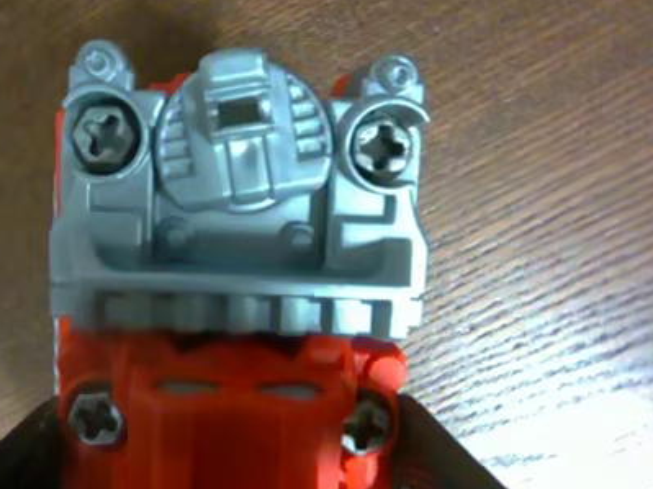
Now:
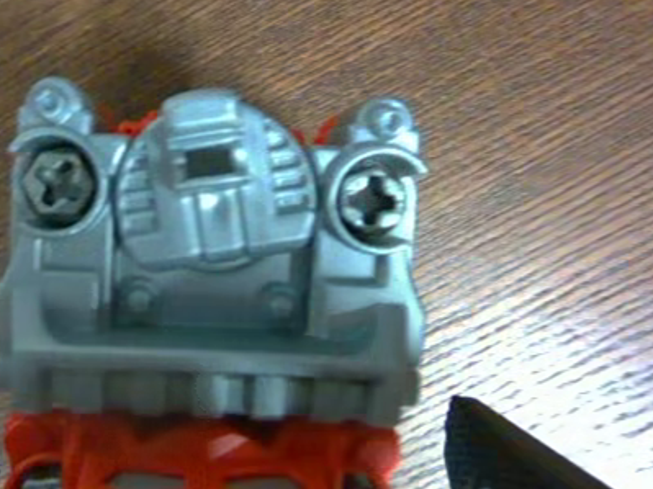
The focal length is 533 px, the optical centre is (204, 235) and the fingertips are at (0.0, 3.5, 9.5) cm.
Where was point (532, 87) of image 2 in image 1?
[522, 18]
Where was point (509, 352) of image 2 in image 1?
[496, 274]
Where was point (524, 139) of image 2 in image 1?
[512, 70]
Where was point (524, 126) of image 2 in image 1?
[513, 57]
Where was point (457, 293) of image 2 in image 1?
[447, 217]
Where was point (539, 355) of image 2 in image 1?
[523, 278]
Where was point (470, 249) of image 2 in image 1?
[460, 175]
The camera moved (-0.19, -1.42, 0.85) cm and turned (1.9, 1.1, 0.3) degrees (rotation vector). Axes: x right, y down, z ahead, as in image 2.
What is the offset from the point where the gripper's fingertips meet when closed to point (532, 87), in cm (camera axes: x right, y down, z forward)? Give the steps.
In image 1: (522, 18)
Lens distortion: small
With the camera's turn undone = (522, 18) rotated by (-1.9, -1.1, -0.3) degrees = (503, 39)
Parallax in y = 39 - 87 = -48 px
Pixels from centre = 39 - 235 = -196 px
Depth = (focal length * move down - pixels from centre * move ahead) / parallax = (533 * (-1.42) - (-196) * 0.85) / (-48) = (-756.86 - (-166.6)) / (-48) = -590.26 / (-48) = 12.3 cm
Right of the camera ≈ 7.7 cm
Down from the camera ≈ -3.5 cm
Offset = (right, down, depth) - fingertips = (7.7, -3.5, 12.3) - (0.0, 3.5, 9.5) = (7.7, -7.0, 2.8) cm
Would closing now pinch that exact spot? no
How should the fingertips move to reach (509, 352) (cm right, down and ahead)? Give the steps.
In image 1: (496, 274)
Lens distortion: small
With the camera's turn undone = (496, 274) rotated by (-1.9, -1.1, -0.3) degrees = (484, 290)
Parallax in y = 290 - 352 = -62 px
Pixels from centre = 290 - 235 = 55 px
Depth = (focal length * move down - pixels from centre * move ahead) / parallax = (533 * (-1.42) - 55 * 0.85) / (-62) = (-756.86 - 46.75) / (-62) = -803.61 / (-62) = 13.0 cm
Right of the camera = (x - centre x) * depth / focal length = (509 - 204) * 13.0 / 533 = 7.4 cm
Down from the camera = (y - centre y) * depth / focal length = (352 - 235) * 13.0 / 533 = 2.9 cm
Offset = (right, down, depth) - fingertips = (7.4, 2.9, 13.0) - (0.0, 3.5, 9.5) = (7.4, -0.6, 3.5) cm
Would closing now pinch that exact spot? no
